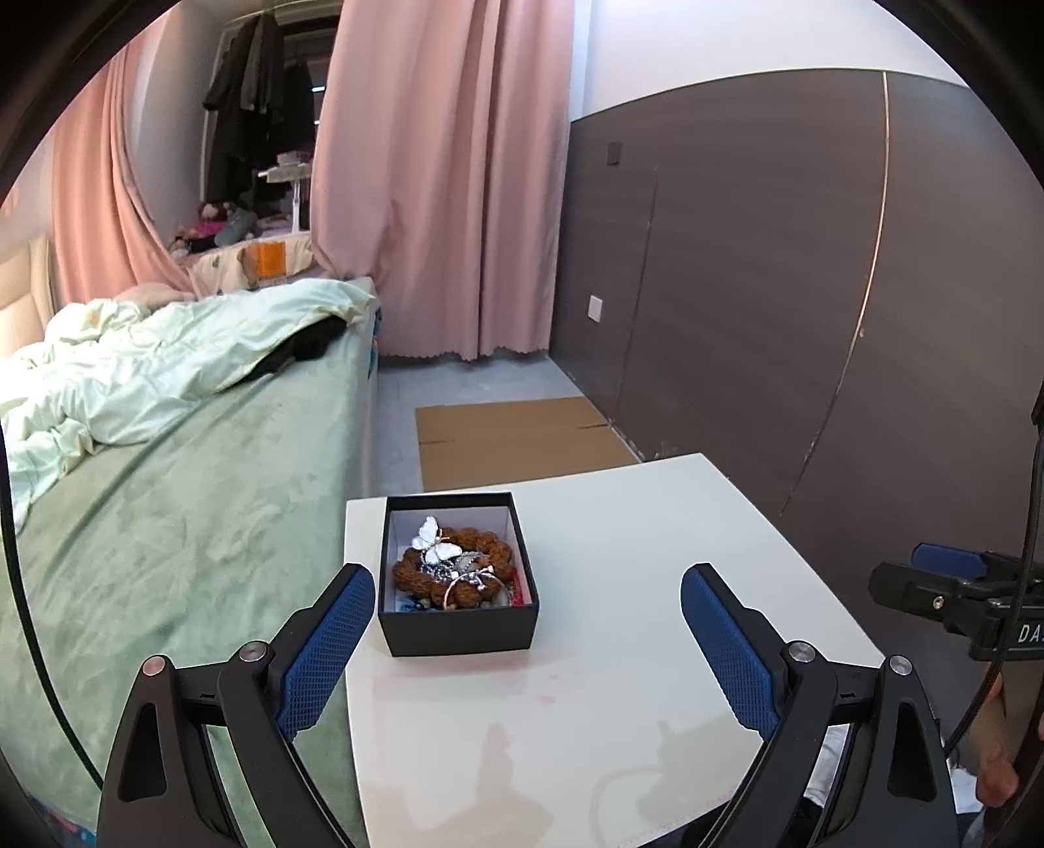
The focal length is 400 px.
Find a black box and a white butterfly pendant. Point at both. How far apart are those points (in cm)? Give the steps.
Black box: pixel (487, 628), depth: about 25.2 cm
White butterfly pendant: pixel (436, 552), depth: about 32.1 cm
Gap in the image plane: about 6.0 cm
Depth gap = 32.1 - 25.2 = 6.9 cm
Distance = sqrt(gap in the image plane^2 + depth gap^2) = sqrt(6.0^2 + 6.9^2) = 9.1 cm
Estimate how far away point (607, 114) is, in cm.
109.2
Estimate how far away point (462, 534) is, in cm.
33.3
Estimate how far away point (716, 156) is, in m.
0.725
